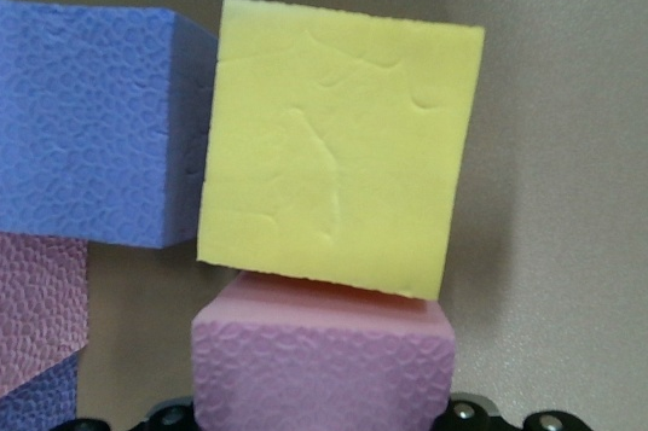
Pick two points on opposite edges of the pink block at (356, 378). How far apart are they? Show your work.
Physical size ≈ 5.9 cm
Opposite edges: (194, 378), (450, 378)
Size in pixels = 450 − 194 = 256 px
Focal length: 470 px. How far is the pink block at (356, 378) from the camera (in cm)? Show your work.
Distance = focal length × physical size / size in pixels = 470 × 5.9 / 256 = 10.8 cm
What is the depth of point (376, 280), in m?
0.11
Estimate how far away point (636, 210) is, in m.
0.16
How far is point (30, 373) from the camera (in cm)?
15.9
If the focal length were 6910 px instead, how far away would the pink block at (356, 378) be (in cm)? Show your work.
Distance = focal length × physical size / size in pixels = 6910 × 5.9 / 256 = 159.3 cm
